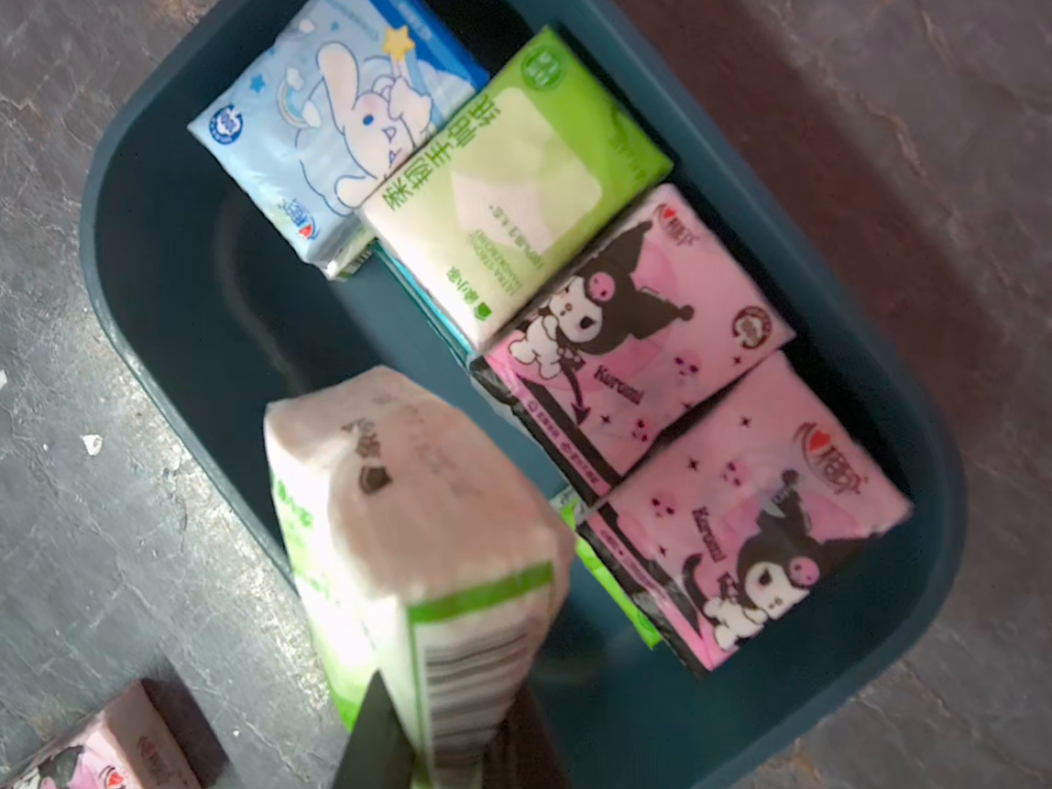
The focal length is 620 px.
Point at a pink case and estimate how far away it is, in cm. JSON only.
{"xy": [759, 504], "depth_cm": 16.8}
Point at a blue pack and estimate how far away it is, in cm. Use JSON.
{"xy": [361, 80], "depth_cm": 17.4}
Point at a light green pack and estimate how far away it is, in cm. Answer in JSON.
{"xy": [539, 160], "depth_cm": 17.1}
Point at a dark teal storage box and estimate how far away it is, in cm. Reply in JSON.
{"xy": [227, 324], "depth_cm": 23.0}
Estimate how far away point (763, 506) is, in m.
0.168
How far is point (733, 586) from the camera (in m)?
0.169
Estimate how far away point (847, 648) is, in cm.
16.5
